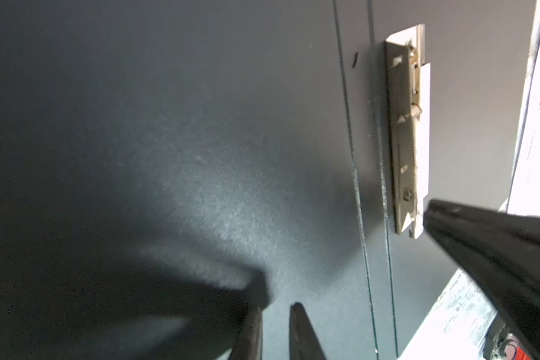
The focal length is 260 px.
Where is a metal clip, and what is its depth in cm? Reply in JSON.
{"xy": [409, 74], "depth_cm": 10.7}
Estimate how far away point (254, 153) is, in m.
0.08
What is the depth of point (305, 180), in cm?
9.7
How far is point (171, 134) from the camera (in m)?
0.07
